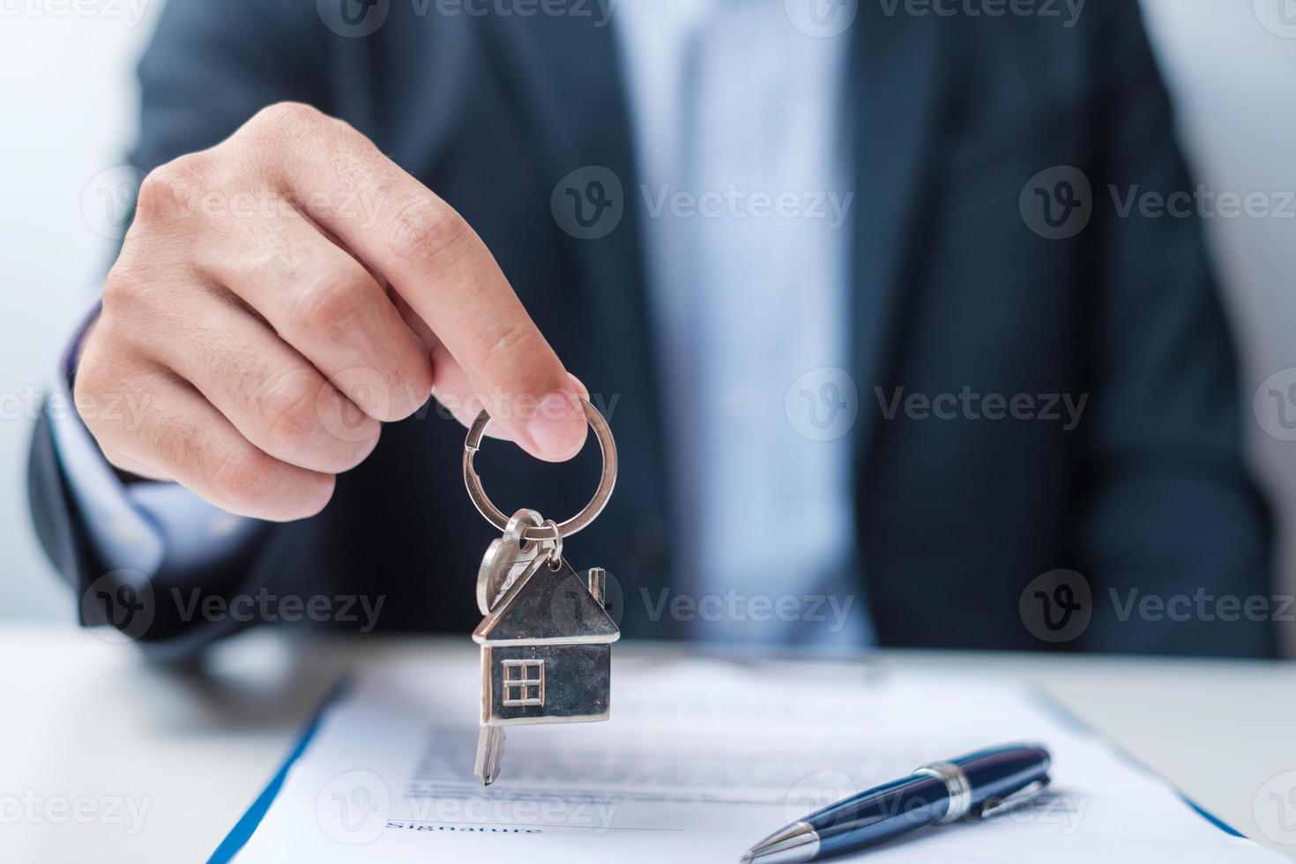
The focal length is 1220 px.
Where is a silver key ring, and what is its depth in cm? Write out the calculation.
Pixel: (560, 526)
Edges: (464, 485), (615, 474)
Size in pixels = √((615 - 464)² + (485 - 474)²) = 151 px
Real size ≈ 3.0 cm
Depth = focal length × real size / size in pixels = 1220 × 3.0 / 151 = 24.2 cm
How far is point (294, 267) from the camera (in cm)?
24.4
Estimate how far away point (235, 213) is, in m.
0.259
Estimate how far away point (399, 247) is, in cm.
24.1
